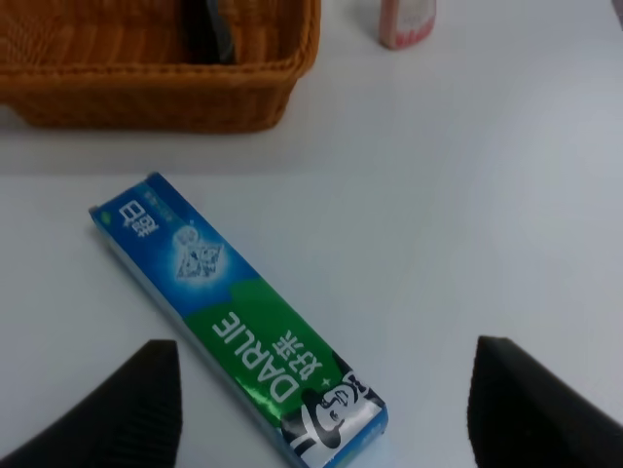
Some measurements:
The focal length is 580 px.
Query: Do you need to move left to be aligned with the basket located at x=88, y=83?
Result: yes
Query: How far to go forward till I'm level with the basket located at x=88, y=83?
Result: About 33.7 cm, forward only.
